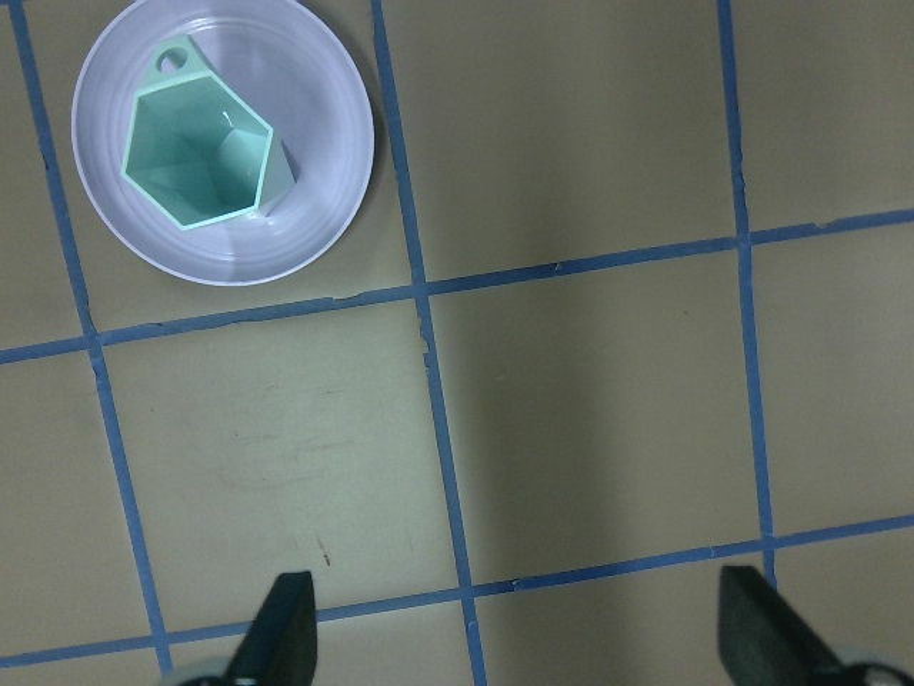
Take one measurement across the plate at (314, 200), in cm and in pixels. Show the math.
True size ≈ 20.2 cm
Opposite edges: (73, 142), (373, 142)
Apparent size = 373 - 73 = 300 px
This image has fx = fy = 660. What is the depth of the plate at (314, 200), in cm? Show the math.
Depth = focal length * true size / apparent size = 660 * 20.2 / 300 = 44.4 cm
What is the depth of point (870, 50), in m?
0.477
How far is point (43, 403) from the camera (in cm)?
49.2
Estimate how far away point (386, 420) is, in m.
0.503
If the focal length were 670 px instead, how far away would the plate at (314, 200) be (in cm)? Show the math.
Depth = focal length * true size / apparent size = 670 * 20.2 / 300 = 45.1 cm
